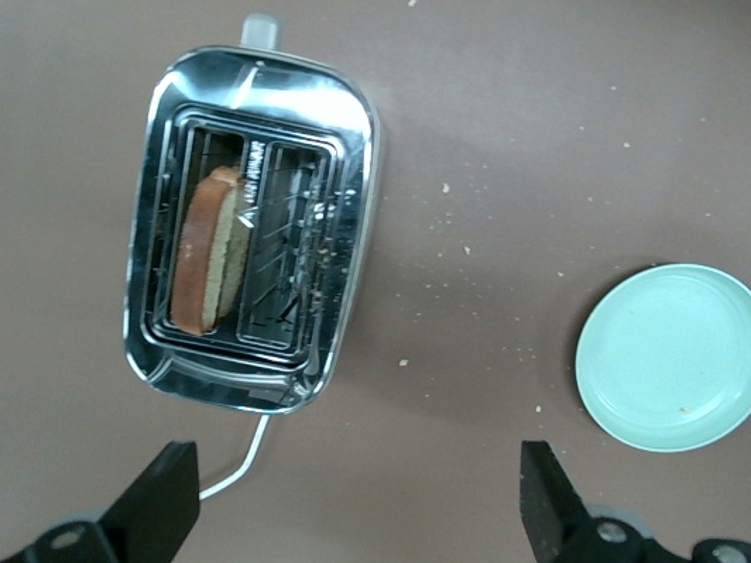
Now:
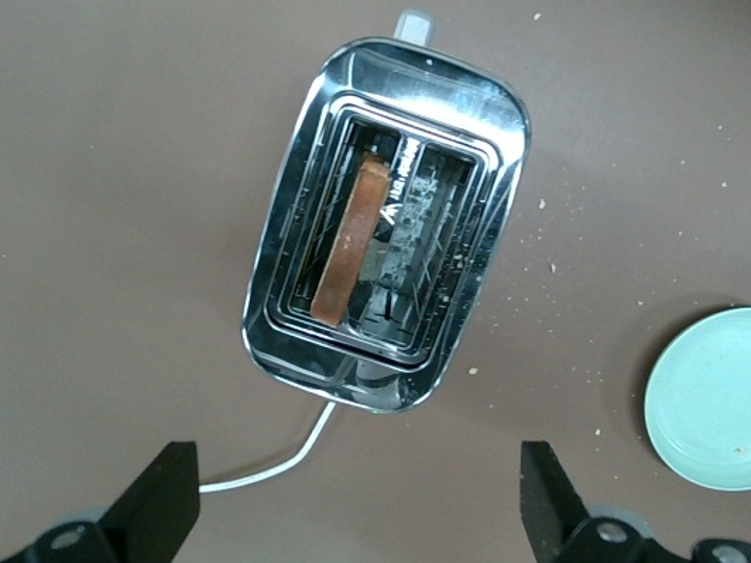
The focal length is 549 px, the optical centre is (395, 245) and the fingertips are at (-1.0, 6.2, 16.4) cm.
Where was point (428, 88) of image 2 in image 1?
[263, 89]
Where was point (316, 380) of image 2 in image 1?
[204, 389]
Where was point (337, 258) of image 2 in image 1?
[181, 267]
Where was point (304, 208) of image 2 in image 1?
[166, 222]
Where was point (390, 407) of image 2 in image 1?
[282, 407]
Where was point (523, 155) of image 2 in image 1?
[369, 143]
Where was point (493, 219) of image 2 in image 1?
[348, 209]
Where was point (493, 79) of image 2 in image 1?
[327, 71]
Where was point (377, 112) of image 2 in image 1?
[220, 119]
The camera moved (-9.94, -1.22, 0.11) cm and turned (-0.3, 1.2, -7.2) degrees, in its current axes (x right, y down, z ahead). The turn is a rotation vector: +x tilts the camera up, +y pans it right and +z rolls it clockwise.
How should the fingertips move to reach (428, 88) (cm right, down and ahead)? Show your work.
Same point in image 1: (263, 89)
Lens distortion: small
Without the rotation = (263, 89) rotated by (0.3, -1.2, 7.2) degrees = (272, 69)
Parallax in x = 272 - 428 = -156 px
Pixels from centre = 272 - 395 = -123 px
Depth = (focal length × move right - pixels from centre × move ahead) / parallax = (549 × (-9.94) - (-123) × 0.11) / (-156) = (-5457.06 - (-13.53)) / (-156) = -5443.53 / (-156) = 34.9 cm
Right of the camera = (x - centre x) × depth / focal length = (428 - 395) × 34.9 / 549 = 2.1 cm
Down from the camera = (y - centre y) × depth / focal length = (88 - 245) × 34.9 / 549 = -10.0 cm
Offset = (right, down, depth) - fingertips = (2.1, -10.0, 34.9) - (-1.0, 6.2, 16.4) = (3.1, -16.2, 18.5) cm
Between the fingers? no
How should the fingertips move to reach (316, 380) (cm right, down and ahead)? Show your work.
Same point in image 1: (204, 389)
Lens distortion: small
Without the rotation = (204, 389) rotated by (0.3, -1.2, 7.2) degrees = (175, 361)
Parallax in x = 175 - 316 = -141 px
Pixels from centre = 175 - 395 = -220 px
Depth = (focal length × move right - pixels from centre × move ahead) / parallax = (549 × (-9.94) - (-220) × 0.11) / (-141) = (-5457.06 - (-24.2)) / (-141) = -5432.86 / (-141) = 38.5 cm
Right of the camera = (x - centre x) × depth / focal length = (316 - 395) × 38.5 / 549 = -5.5 cm
Down from the camera = (y - centre y) × depth / focal length = (380 - 245) × 38.5 / 549 = 9.5 cm
Offset = (right, down, depth) - fingertips = (-5.5, 9.5, 38.5) - (-1.0, 6.2, 16.4) = (-4.5, 3.3, 22.1) cm
Between the fingers? no
